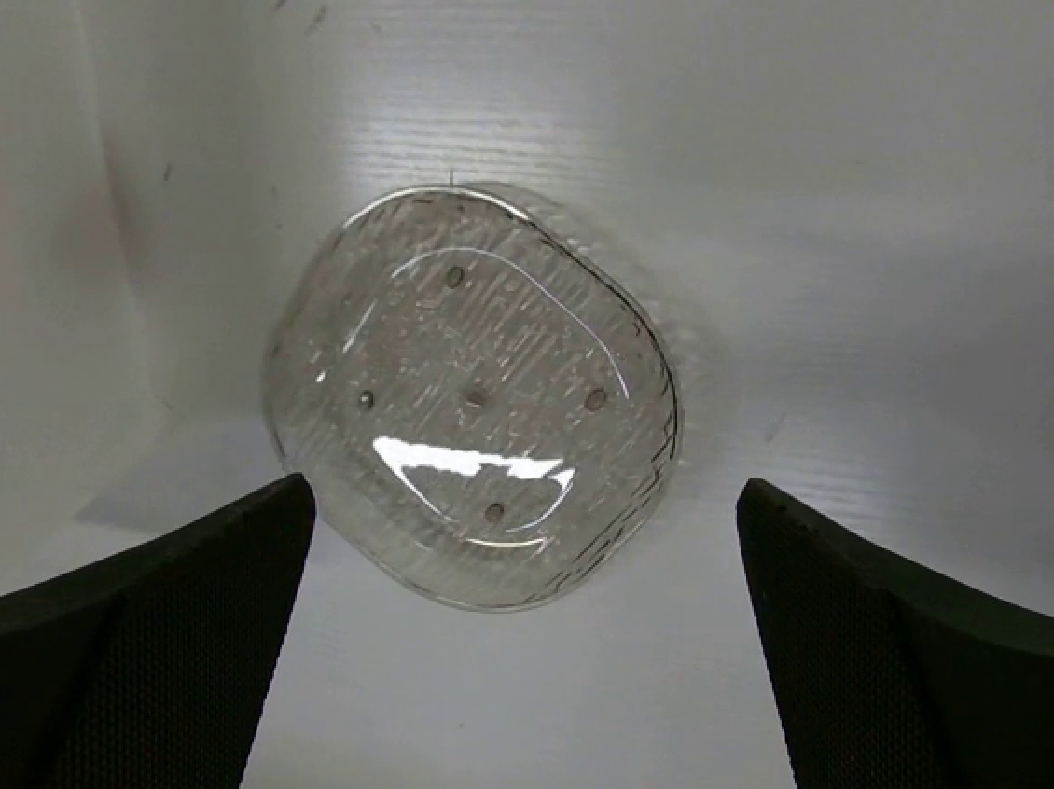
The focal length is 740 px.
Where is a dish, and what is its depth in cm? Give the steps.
Pixel: (476, 418)
Edges: (307, 271), (633, 532)
Size in pixels = √((633 - 307)² + (532 - 271)²) = 418 px
Actual size ≈ 15.4 cm
Distance from the camera = focal length × actual size / size in pixels = 740 × 15.4 / 418 = 27.3 cm
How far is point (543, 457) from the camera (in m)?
0.268
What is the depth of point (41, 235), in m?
0.254
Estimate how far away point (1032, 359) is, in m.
0.214
